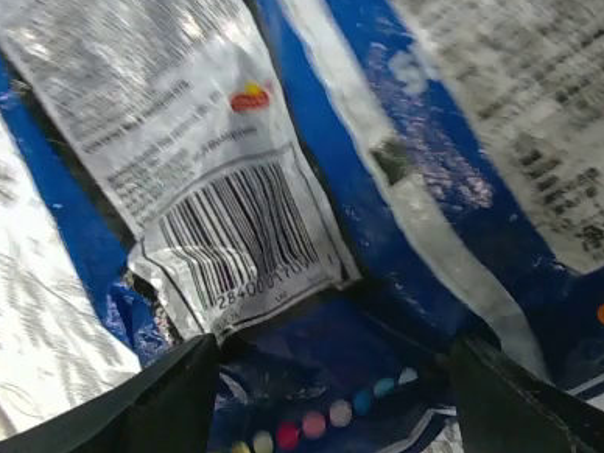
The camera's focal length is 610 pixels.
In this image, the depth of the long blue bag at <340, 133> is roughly 13.9 centimeters.
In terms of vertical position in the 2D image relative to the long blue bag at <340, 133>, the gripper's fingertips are further down.
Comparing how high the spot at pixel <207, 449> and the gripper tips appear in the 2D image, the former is lower.
